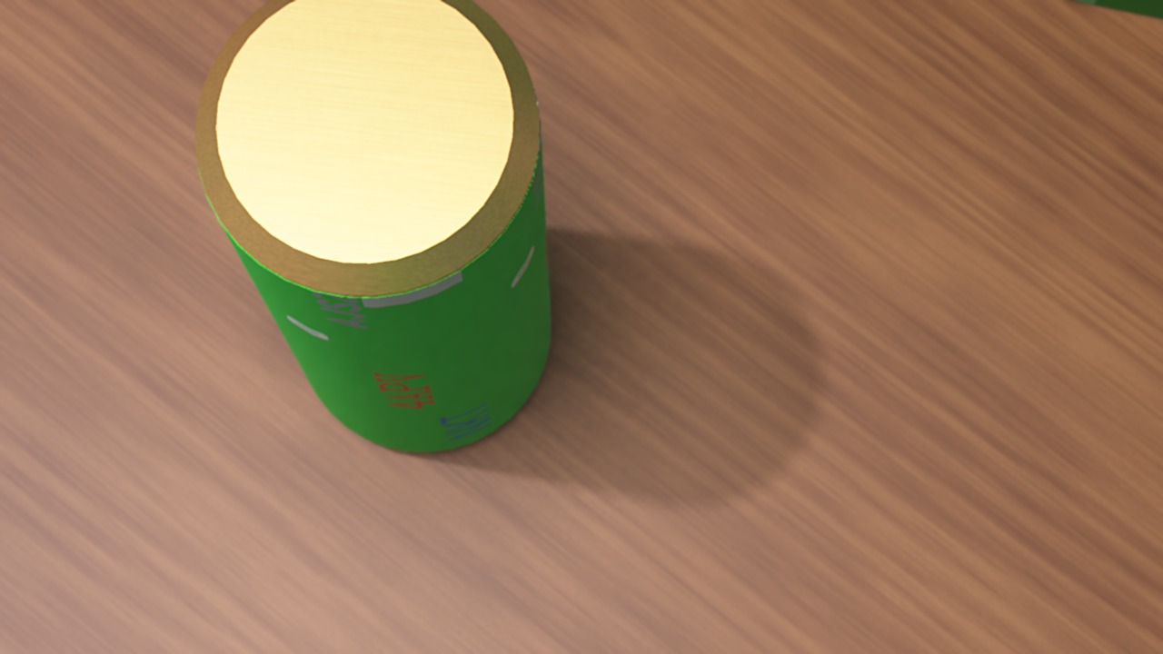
The distance from the camera to pixel (x=460, y=125) is 12.8 in.
From the viewpoint of this photo, the can at (x=387, y=207) is 12.6 in away.
From where the picture was taken, pixel (x=1114, y=229) is about 18.1 in away.
Looking at pixel (x=357, y=166) and pixel (x=375, y=410), what sits nearer the lens is pixel (x=357, y=166).
Pixel (x=541, y=100) lies at roughly 18.4 in from the camera.
